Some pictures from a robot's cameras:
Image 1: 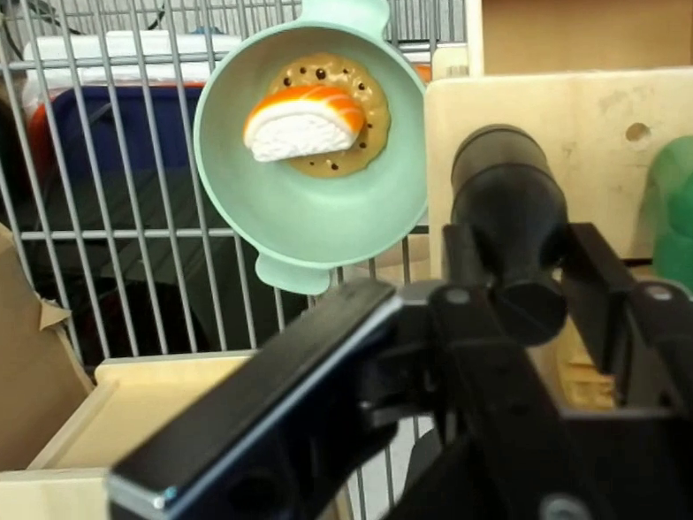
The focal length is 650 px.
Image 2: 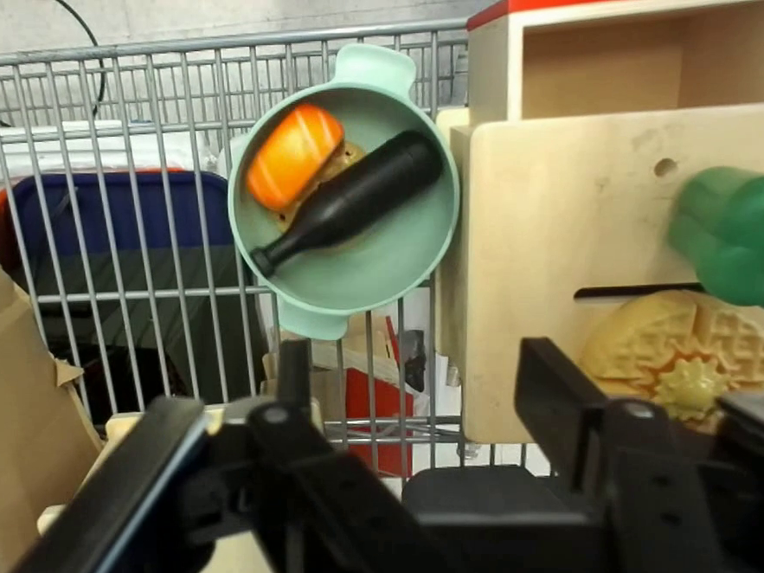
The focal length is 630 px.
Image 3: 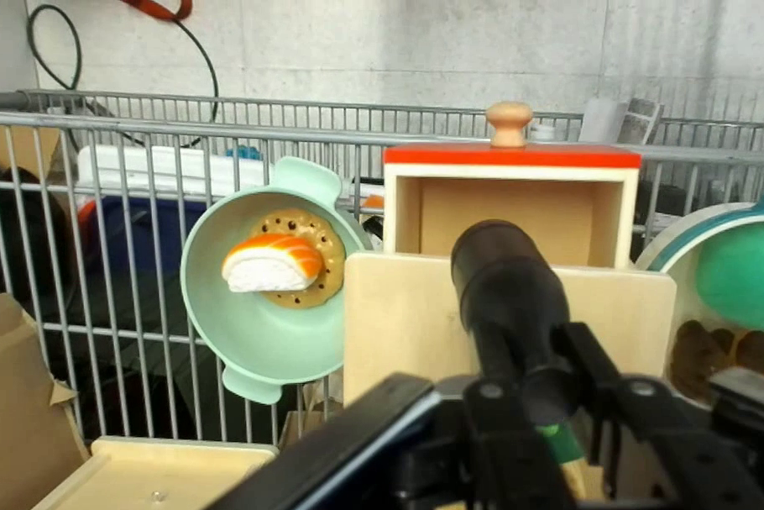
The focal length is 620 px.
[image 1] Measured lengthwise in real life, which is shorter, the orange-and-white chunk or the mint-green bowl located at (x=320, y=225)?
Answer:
the orange-and-white chunk
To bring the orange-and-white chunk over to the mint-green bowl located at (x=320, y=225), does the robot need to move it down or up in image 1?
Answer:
down
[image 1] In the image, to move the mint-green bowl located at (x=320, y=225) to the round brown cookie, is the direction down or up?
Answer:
up
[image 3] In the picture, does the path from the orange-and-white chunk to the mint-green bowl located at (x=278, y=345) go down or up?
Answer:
down
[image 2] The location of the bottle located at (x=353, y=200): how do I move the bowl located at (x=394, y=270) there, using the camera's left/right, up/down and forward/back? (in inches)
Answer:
left 1.0 inches; up 1.3 inches; back 1.2 inches
